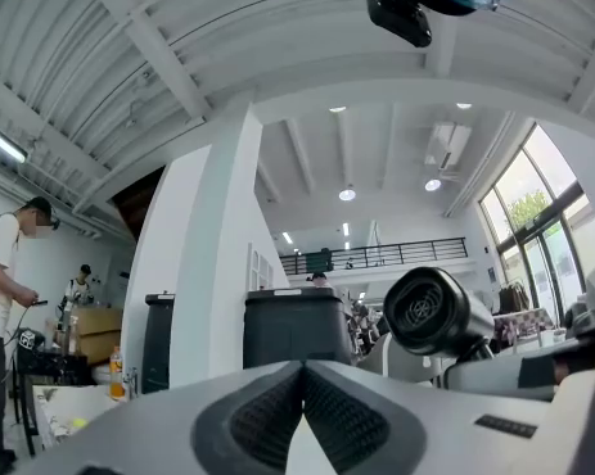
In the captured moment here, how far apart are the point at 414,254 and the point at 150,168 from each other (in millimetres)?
7059

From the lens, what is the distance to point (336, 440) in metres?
0.062

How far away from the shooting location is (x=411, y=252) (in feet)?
19.807

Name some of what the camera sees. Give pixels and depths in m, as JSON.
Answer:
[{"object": "dryer", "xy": [435, 311], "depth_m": 0.111}]

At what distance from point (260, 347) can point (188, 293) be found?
41.1 cm

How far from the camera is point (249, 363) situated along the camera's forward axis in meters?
0.776

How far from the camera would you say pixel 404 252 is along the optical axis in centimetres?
610.1

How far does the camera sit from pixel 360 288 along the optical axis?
20.524 feet

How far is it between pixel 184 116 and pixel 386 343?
7.235 feet

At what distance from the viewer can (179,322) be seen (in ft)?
2.106

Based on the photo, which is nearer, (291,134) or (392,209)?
(291,134)

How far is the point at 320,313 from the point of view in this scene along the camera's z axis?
84.4cm

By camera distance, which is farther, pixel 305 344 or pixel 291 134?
pixel 291 134

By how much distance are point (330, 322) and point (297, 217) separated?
6274 mm

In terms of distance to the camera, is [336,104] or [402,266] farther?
[402,266]

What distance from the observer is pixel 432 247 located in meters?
5.890

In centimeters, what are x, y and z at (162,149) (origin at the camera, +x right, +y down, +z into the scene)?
(-126.2, -87.1, 159.1)

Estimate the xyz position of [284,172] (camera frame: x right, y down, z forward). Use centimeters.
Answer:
(-41.6, -211.5, 625.1)
